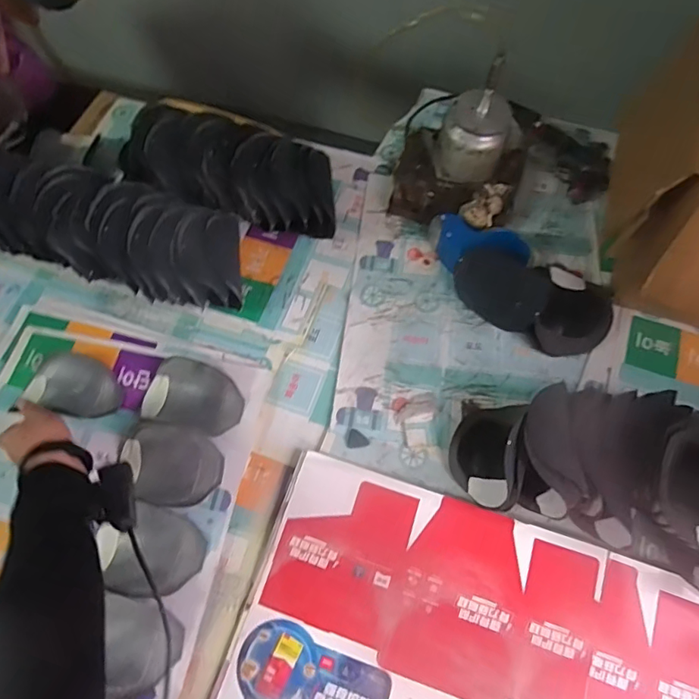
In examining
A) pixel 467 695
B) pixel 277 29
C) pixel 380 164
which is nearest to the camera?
pixel 467 695

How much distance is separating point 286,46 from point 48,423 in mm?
2079

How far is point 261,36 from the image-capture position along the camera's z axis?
6.803ft

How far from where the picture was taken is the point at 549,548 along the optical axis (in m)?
0.612

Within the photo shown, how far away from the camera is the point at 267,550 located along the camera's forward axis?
0.623 m

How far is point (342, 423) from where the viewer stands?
0.697 meters

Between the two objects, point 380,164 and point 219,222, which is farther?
point 380,164

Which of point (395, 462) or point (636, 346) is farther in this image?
point (636, 346)

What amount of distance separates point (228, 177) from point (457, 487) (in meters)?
0.578

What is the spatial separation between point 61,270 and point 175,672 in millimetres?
637

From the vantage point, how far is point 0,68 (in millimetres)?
1135

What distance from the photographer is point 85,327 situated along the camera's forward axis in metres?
0.765

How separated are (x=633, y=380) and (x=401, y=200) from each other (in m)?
0.455

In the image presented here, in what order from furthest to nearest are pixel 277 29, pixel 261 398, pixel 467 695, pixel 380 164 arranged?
pixel 277 29, pixel 380 164, pixel 261 398, pixel 467 695

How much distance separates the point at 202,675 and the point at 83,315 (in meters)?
0.532

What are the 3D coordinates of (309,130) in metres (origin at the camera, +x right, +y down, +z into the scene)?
(-0.165, -0.912, 2.075)

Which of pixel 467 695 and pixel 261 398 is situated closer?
pixel 467 695

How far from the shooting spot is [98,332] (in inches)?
29.94

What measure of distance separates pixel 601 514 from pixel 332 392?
1.217ft

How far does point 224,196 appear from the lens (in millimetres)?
796

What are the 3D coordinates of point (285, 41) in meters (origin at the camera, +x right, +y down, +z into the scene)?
(-0.270, -1.300, 2.106)

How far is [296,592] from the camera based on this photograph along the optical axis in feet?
1.987

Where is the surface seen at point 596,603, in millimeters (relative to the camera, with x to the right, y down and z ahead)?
(292, 301, 591)
